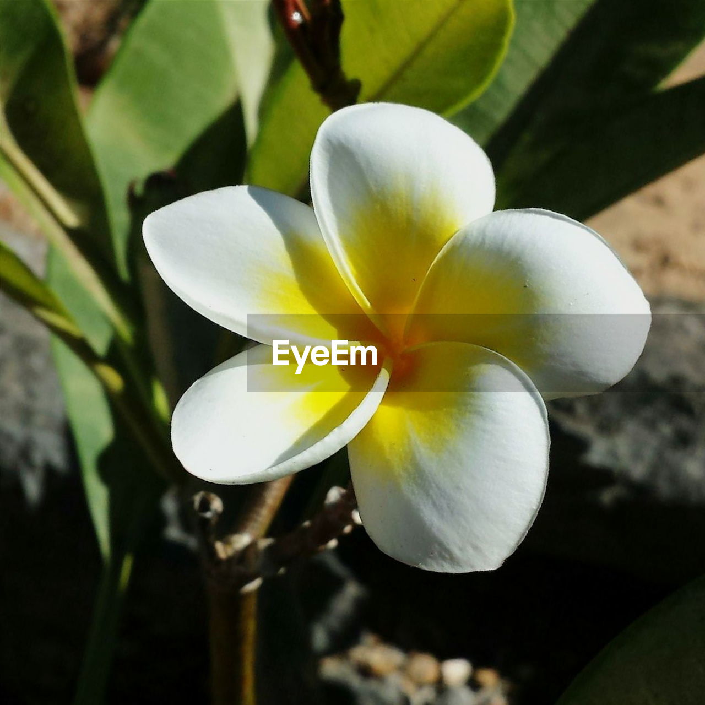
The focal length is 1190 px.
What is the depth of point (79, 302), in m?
0.30
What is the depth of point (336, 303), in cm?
17.9
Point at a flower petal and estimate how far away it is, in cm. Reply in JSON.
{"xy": [536, 300], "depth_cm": 16.5}
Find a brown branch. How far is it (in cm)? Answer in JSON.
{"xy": [265, 553], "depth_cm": 21.4}
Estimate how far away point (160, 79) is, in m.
0.29
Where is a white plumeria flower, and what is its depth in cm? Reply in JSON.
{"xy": [418, 319], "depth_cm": 17.6}
